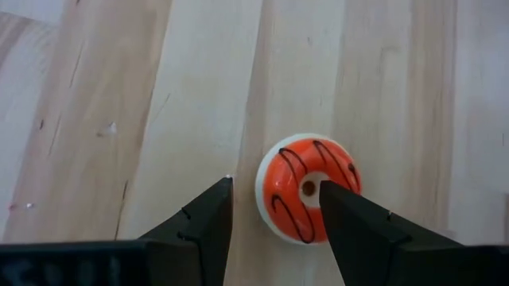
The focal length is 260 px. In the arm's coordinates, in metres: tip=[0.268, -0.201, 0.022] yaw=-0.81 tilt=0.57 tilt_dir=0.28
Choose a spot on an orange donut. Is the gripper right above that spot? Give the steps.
Orange donut: at (306, 160)
Going straight down, the gripper lands at: (280, 190)
Offset right in the picture ≈ 0.009 m
Offset up in the picture ≈ 0.012 m
Picture right, in the arm's axes = (cos(yaw), sin(yaw)) = (cos(-0.81), sin(-0.81)) = (0.689, -0.724)
Picture up, in the arm's axes = (-sin(yaw), cos(yaw)) = (0.724, 0.689)
Move = offset right · picture right + offset up · picture up = 0.009 · (0.689, -0.724) + 0.012 · (0.724, 0.689) = (0.015, 0.002) m
New position = tip + move = (0.268, -0.201) + (0.015, 0.002) = (0.283, -0.199) m
Length of the move = √(0.015² + 0.002²) = 0.015 m
Lined up (within 0.02 m)? 0.015 < 0.02, so yes
